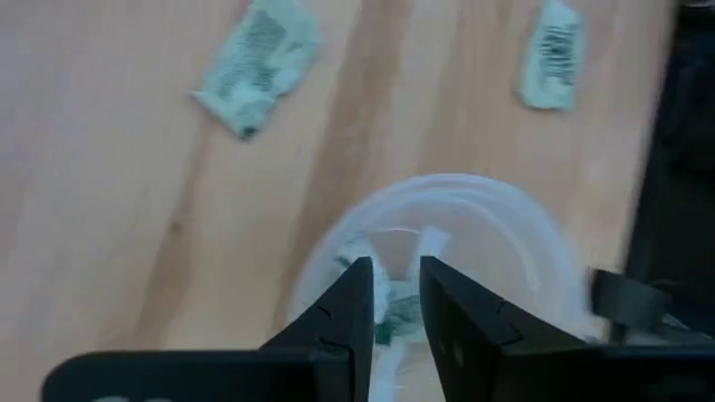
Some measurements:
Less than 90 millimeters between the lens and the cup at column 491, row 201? No
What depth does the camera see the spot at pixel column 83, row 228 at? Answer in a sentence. I'd say 125 millimeters.
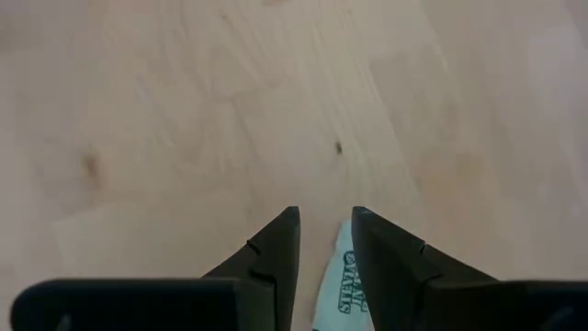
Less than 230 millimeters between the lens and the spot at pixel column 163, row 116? Yes
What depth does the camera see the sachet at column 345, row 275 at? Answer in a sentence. I'd say 157 millimeters.
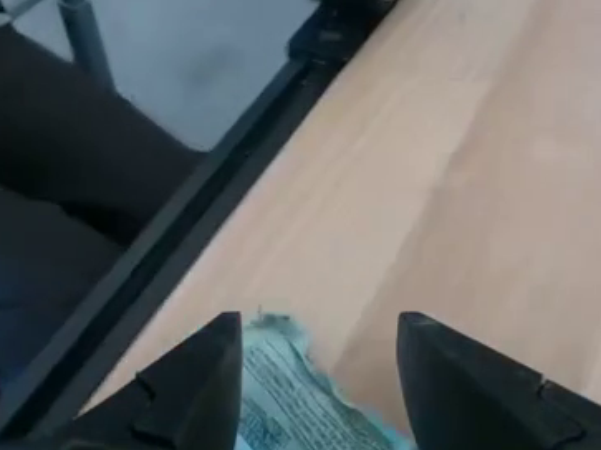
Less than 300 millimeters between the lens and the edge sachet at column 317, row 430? Yes
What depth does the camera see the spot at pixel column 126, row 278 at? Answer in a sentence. I'd say 138 millimeters.
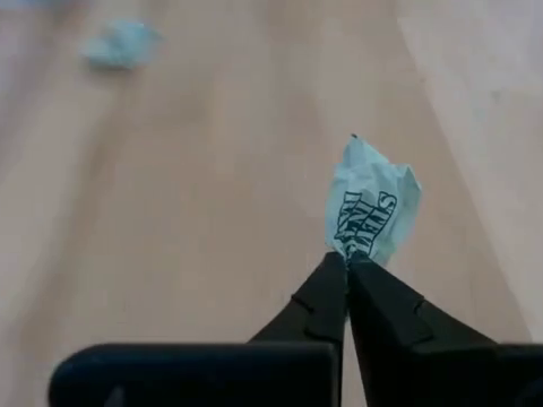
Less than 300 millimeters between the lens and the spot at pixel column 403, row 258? Yes
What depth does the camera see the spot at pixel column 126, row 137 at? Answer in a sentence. I'd say 199 millimeters.
